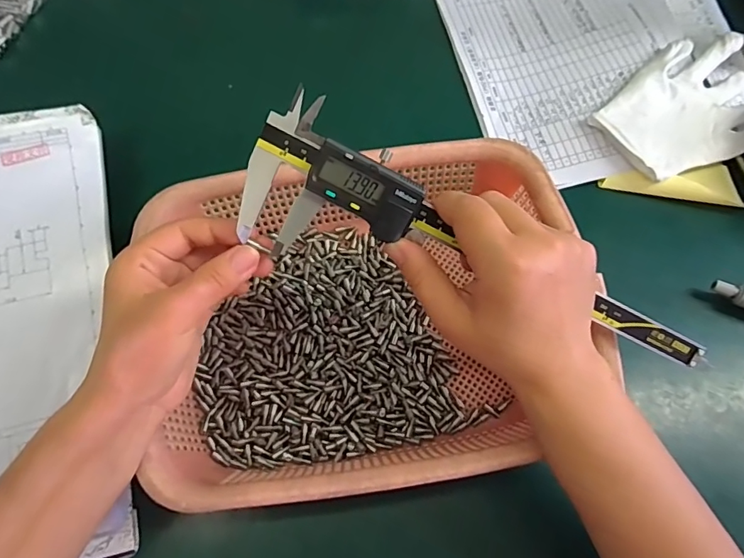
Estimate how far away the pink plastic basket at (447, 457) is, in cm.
32.3
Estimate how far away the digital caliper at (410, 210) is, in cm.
26.5
